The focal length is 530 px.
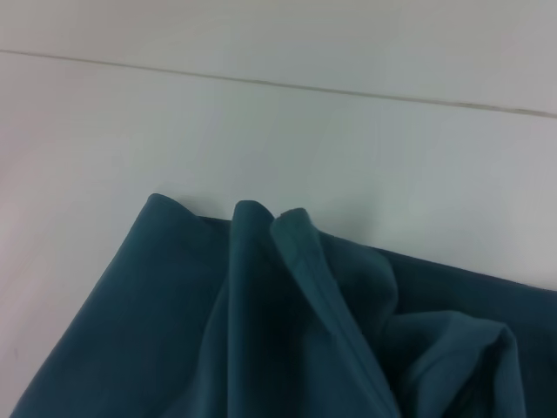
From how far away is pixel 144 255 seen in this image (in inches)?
11.09

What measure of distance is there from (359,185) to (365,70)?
9.1 cm

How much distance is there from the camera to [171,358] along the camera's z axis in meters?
0.25

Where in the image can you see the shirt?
[262, 331]

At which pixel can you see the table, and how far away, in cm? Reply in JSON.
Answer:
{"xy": [262, 131], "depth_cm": 35.0}

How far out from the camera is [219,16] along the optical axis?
42.9cm

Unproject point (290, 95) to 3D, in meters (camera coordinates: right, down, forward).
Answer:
(0.005, -0.079, 0.360)

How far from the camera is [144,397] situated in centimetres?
23.4

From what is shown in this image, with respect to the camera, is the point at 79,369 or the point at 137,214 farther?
the point at 137,214

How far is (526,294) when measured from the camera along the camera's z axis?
0.794ft

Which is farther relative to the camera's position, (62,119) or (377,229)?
(62,119)

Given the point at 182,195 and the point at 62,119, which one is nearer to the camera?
the point at 182,195

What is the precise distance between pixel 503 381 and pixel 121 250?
7.80 inches

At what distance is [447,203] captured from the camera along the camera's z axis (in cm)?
28.4

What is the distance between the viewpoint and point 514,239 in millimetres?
263

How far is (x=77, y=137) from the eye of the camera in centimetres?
40.2

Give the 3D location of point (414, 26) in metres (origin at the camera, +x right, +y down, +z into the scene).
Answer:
(0.089, -0.125, 0.359)

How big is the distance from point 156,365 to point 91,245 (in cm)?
12.7

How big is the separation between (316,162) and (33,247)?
0.647ft
